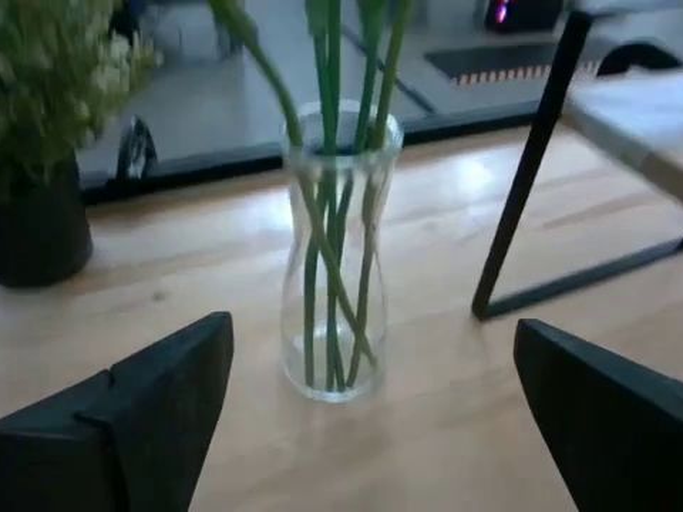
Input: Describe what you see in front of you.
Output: A clear glass vase holding several green stems stands on a light wooden surface, between two dark gripper fingers. A leafy plant in a dark pot is on the left, and a black metal frame supporting a wooden top is on the right. The blurry background lies beyond a dark edge or rail.
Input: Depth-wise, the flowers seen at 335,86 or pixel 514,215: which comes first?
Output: the flowers seen at 335,86
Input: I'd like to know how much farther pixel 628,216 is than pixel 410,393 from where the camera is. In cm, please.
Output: roughly 12.5cm
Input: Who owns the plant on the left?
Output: I can't tell from the photo.
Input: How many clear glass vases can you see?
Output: One
